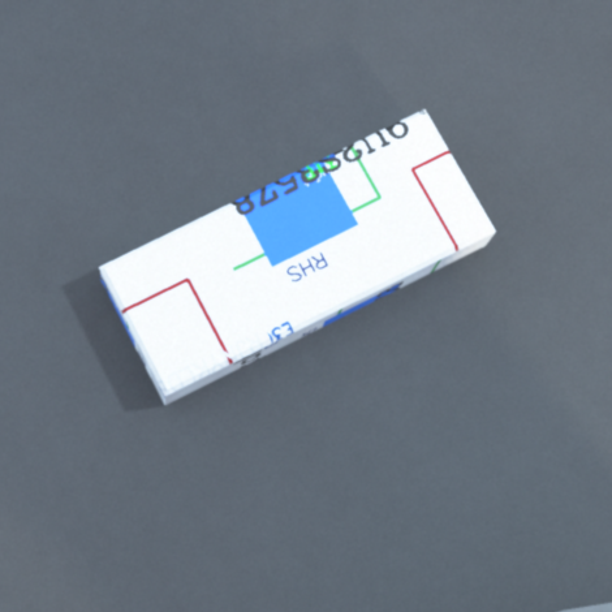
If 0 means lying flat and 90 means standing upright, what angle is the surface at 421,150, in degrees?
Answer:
0°
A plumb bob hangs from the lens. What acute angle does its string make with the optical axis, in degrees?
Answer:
15°
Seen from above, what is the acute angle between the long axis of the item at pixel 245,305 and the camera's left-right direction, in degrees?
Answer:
28°
